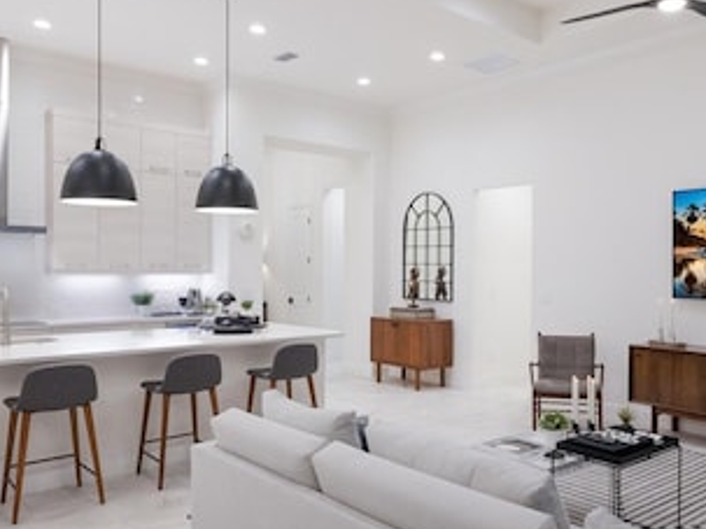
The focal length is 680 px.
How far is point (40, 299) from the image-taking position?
697cm

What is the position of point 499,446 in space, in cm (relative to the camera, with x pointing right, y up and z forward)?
(107, -131, 479)

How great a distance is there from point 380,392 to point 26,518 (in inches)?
169

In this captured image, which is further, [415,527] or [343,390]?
[343,390]

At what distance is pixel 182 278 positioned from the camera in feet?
25.4

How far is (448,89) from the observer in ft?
25.7

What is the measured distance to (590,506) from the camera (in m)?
3.97

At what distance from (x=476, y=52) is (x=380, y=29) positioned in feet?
3.43

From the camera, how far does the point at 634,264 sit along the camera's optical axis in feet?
19.9

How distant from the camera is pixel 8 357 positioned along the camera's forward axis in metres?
4.28

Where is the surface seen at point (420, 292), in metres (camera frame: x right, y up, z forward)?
(0.88, -0.35, 8.48)

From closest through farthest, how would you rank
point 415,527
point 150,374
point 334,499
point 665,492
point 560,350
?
point 415,527 < point 334,499 < point 665,492 < point 150,374 < point 560,350

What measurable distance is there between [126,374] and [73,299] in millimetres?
2451

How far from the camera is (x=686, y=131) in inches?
224

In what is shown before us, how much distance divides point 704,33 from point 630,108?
887mm

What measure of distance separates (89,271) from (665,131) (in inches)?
220

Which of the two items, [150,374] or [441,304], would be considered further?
[441,304]

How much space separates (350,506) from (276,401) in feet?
3.21

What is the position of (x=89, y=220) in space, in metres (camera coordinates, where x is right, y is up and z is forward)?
(-2.50, 0.42, 6.92)

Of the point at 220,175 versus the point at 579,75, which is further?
the point at 579,75

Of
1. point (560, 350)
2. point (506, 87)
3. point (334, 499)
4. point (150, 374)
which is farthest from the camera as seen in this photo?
point (506, 87)

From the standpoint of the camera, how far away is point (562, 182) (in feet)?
22.2

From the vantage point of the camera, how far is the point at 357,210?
901 cm
